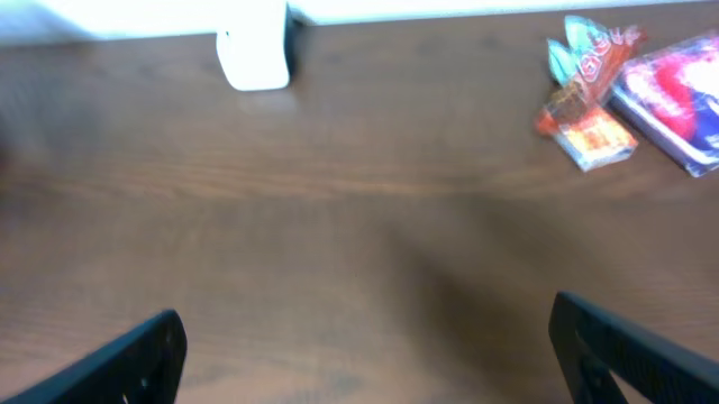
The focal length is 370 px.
end effector lateral offset to the red-purple package at (667, 82): right 306 millimeters
the red-purple package at (667, 82) depth: 357 millimeters
the red-purple package at (667, 82) above/below tool axis (wrist cam): up 29 millimeters
